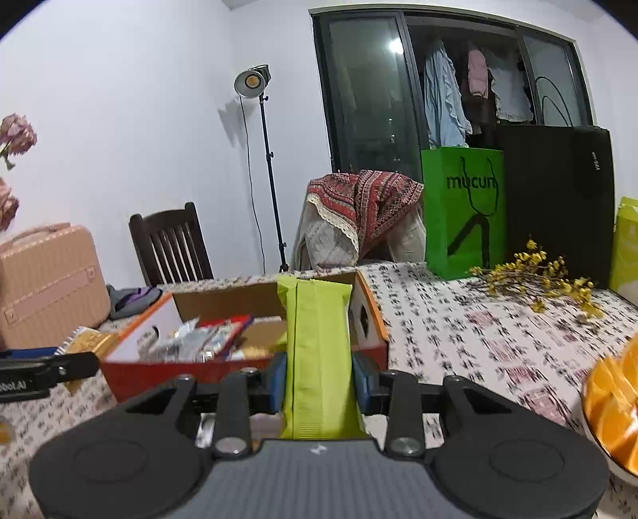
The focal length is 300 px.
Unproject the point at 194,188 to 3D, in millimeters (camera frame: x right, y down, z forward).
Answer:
(-605, -480, 1284)

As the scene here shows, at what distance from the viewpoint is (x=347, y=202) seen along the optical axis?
1177 mm

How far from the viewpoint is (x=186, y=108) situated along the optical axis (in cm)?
115.6

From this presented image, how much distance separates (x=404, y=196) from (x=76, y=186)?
1173 millimetres

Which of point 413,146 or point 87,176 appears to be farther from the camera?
point 413,146

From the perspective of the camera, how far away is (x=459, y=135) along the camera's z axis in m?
2.095

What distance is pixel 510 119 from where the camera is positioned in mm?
2106

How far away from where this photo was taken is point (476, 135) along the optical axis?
235.7 centimetres

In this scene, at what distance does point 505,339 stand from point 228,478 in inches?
15.67

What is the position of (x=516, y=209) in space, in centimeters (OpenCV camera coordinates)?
(40.7, -16.4, 50.2)

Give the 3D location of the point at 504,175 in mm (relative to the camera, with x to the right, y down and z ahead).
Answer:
(386, -236, 501)

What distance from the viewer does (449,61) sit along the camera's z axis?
6.172 feet

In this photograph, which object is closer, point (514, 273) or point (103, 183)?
point (514, 273)

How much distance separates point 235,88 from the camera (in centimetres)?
137.2

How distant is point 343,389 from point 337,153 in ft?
6.551

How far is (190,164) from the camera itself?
1232 millimetres

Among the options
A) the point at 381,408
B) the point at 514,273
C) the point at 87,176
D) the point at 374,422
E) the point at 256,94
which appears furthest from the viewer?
the point at 256,94

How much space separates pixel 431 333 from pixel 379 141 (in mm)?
1837

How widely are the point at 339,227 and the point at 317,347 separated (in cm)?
104.4

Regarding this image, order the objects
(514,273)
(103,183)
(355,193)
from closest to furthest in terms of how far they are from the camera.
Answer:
1. (514,273)
2. (103,183)
3. (355,193)

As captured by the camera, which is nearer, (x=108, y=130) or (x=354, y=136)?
(x=108, y=130)

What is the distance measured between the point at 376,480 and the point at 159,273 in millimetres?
1072

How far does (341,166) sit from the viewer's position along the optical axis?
189.9 centimetres
